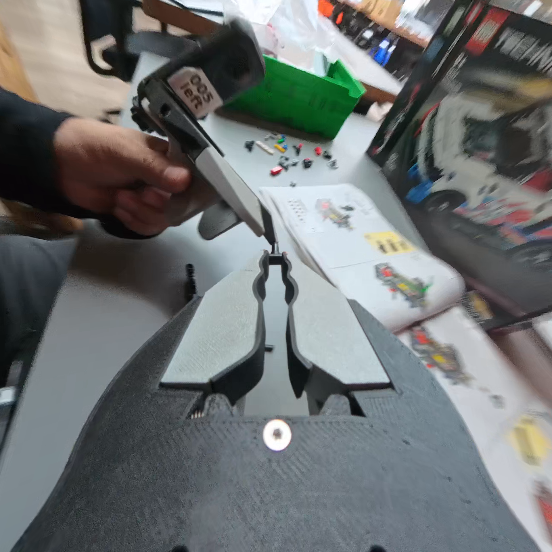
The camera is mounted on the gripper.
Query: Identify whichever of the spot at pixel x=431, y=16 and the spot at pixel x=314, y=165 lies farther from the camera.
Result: The spot at pixel x=431, y=16.
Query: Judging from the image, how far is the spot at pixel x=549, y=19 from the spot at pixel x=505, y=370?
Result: 40.6 centimeters.
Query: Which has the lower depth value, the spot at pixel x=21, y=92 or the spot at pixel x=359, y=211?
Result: The spot at pixel x=359, y=211.
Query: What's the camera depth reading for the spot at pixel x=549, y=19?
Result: 26.2 centimeters.
